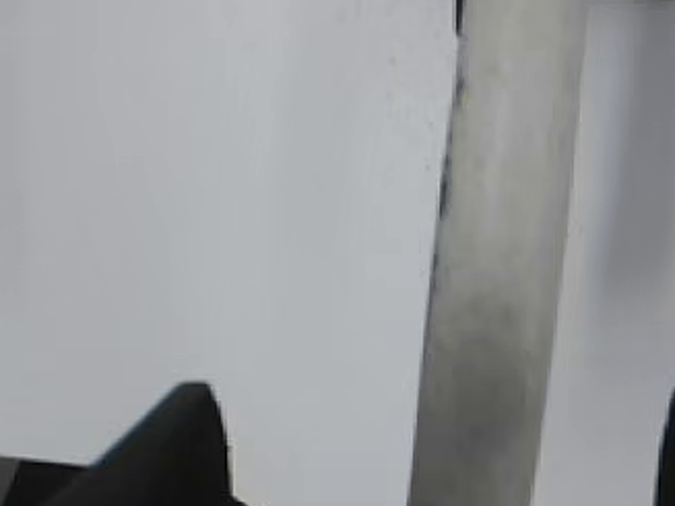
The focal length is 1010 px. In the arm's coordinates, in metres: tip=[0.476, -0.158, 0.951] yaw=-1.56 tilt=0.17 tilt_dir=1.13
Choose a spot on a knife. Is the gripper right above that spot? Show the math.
Knife: at (494, 267)
Spot straight below the gripper: (467, 374)
Offset right in the picture ≈ 0.003 m
Offset up in the picture ≈ 0.015 m
Picture right, in the arm's axes = (cos(yaw), sin(yaw)) = (cos(-1.56), sin(-1.56)) = (0.011, -1.000)
Picture up, in the arm's axes = (-sin(yaw), cos(yaw)) = (1.000, 0.011)
Move = offset right × picture right + offset up × picture up = 0.003 × (0.011, -1.000) + 0.015 × (1.000, 0.011) = (0.015, -0.003) m
New position = tip + move = (0.476, -0.158) + (0.015, -0.003) = (0.491, -0.161) m
Distance to move = √(0.015² + (-0.003)²) = 0.015 m
Lined up (within 0.02 m)? 0.015 < 0.02, so yes
